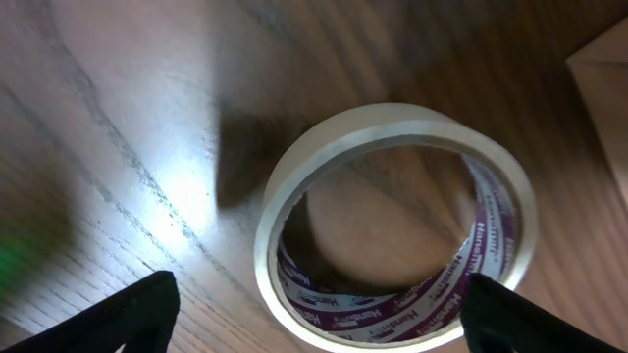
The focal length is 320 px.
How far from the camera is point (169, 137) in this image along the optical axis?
0.10 meters

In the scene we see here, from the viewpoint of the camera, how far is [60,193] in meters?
0.11

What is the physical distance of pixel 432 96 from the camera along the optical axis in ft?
0.34

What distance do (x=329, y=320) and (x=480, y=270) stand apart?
0.06 meters

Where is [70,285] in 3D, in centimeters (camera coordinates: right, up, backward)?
(-10.0, -4.4, -12.7)

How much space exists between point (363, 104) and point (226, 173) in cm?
5.3

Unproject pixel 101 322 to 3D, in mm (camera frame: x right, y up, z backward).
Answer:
(-44, -30, -64)

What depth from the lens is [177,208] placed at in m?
0.12

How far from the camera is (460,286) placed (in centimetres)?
11.8

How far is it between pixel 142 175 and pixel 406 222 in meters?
0.10

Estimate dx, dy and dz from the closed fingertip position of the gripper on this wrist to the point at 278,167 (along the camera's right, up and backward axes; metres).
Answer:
(-0.012, 0.037, -0.012)

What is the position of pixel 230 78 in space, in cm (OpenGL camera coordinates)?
(-2.7, 3.1, -9.9)

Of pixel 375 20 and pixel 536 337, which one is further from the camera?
pixel 375 20

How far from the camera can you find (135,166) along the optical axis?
0.11 metres

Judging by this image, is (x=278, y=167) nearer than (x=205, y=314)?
Yes

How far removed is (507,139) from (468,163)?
16 millimetres

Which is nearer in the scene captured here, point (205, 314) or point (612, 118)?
point (612, 118)

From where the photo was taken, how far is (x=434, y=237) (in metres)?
0.13

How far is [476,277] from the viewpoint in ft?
0.29

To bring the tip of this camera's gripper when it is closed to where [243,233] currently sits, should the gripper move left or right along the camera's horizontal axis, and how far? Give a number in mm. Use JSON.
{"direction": "left", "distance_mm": 27}

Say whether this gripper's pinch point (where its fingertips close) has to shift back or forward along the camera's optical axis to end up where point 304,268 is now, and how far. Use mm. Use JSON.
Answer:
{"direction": "forward", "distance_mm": 34}

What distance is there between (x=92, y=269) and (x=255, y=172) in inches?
3.09

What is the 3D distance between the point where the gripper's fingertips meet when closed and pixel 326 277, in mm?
38

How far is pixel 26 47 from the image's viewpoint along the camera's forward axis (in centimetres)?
9.2

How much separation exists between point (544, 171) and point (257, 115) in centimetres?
10.7

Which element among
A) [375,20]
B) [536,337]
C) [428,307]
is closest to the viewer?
[536,337]

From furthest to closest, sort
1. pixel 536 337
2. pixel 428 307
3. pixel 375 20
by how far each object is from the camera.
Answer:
pixel 428 307
pixel 375 20
pixel 536 337
